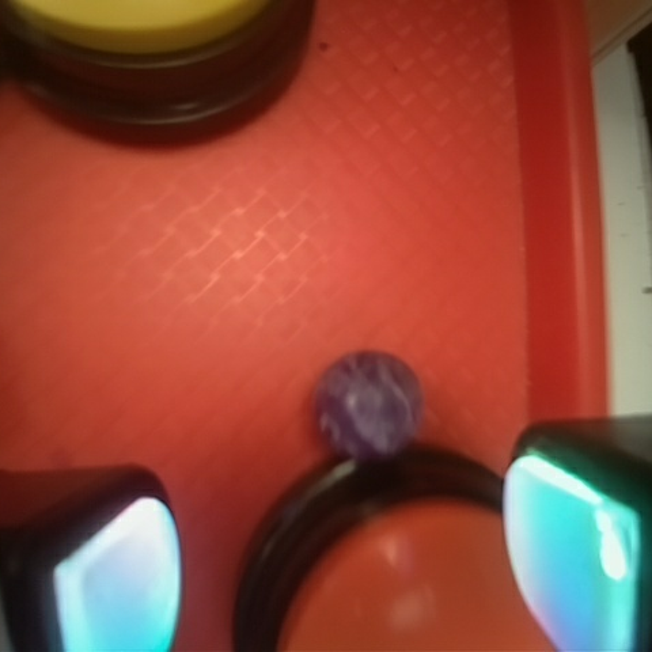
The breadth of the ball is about 24mm.
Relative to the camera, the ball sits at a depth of 99mm.
